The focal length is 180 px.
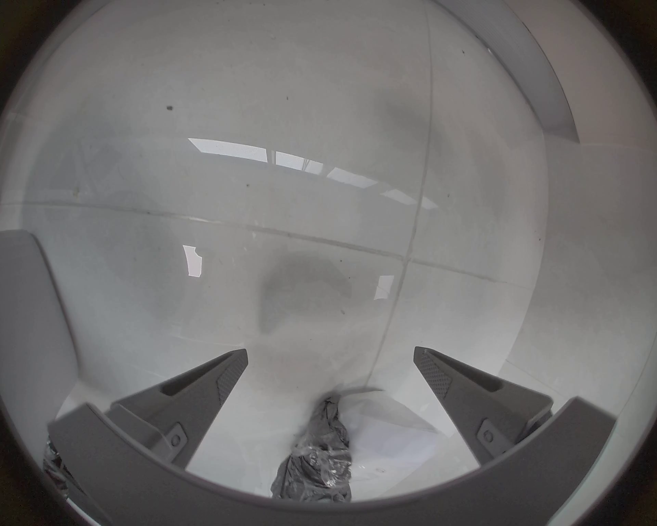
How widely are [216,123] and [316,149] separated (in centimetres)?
6.6

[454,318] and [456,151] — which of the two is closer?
[456,151]

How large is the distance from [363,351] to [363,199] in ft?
0.41

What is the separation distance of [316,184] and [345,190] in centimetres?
2.0

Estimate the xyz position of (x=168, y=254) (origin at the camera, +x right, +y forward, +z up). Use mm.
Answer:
(-100, 87, 6)

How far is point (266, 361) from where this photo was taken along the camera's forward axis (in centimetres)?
12.0

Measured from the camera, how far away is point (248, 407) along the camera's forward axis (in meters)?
0.12

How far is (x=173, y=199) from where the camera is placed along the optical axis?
0.08m

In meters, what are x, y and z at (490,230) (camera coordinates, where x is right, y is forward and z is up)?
(0.204, 0.173, 0.042)

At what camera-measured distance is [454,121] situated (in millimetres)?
131

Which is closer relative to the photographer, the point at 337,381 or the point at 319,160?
the point at 319,160

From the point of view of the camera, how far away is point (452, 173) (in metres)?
0.14

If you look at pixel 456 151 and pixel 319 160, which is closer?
pixel 319 160

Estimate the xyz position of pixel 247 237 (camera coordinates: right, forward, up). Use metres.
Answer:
(-0.049, 0.101, 0.016)

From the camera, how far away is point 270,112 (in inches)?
3.45

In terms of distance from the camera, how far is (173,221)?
8.4 centimetres

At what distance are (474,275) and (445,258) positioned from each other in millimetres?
69

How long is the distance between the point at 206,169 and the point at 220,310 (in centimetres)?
8.8

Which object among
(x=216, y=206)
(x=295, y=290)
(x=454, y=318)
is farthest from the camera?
(x=454, y=318)

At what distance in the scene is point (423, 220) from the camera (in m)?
0.14

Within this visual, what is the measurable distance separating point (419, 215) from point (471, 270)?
108 mm

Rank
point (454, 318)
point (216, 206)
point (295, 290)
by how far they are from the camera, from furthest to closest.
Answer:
point (454, 318) → point (295, 290) → point (216, 206)

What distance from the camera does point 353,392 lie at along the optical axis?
154 mm
